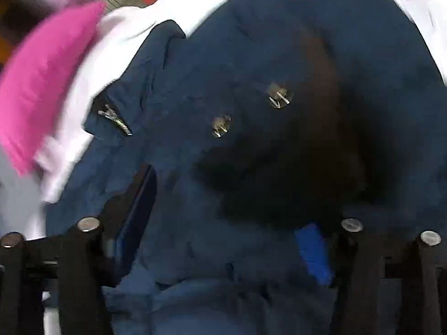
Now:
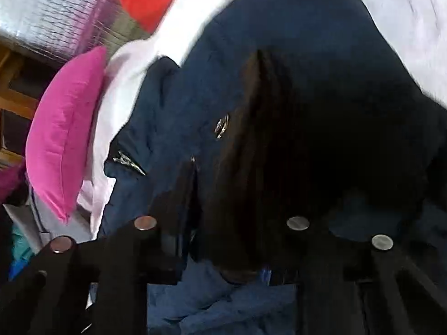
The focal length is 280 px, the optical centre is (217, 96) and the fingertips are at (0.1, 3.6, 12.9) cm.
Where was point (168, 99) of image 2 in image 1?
[171, 61]
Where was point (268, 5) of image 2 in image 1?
out of view
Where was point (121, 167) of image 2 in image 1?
[105, 122]
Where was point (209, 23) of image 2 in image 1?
out of view
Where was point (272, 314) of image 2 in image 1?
[279, 282]
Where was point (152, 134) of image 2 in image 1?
[147, 93]
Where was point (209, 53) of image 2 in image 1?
[231, 21]
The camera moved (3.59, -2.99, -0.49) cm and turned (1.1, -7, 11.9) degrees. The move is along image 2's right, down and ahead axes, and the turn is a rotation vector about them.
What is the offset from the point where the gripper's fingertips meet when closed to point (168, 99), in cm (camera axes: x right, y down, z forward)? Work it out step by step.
Match in image 1: (171, 61)
Lens distortion: small
Corrected for the turn = (171, 61) rotated by (-1.1, 7, -11.9) degrees = (200, 73)
Disparity in x = 200 - 168 = 32 px
Pixels from centre = 200 - 217 = -17 px
Depth = (focal length * move right - pixels from centre * move ahead) / disparity = (280 * 3.59 - (-17) * (-0.49)) / 32 = (1005.2 - 8.33) / 32 = 996.87 / 32 = 31.2 cm
Right of the camera ~ -5.6 cm
Down from the camera ~ 0.4 cm
From the fingertips = (right, down, depth) - fingertips = (-5.6, 0.4, 31.2) - (0.1, 3.6, 12.9) = (-5.7, -3.2, 18.3) cm
Would the fingertips close on that exact spot? no
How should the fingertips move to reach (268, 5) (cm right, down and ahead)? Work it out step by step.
Match in image 1: out of view, so can't triangulate
Depth ~ 18.2 cm
Right of the camera ~ 3.5 cm
Down from the camera ~ -6.2 cm
From the fingertips = (right, down, depth) - fingertips = (3.5, -6.2, 18.2) - (0.1, 3.6, 12.9) = (3.4, -9.8, 5.3) cm
Would the fingertips close on that exact spot? no
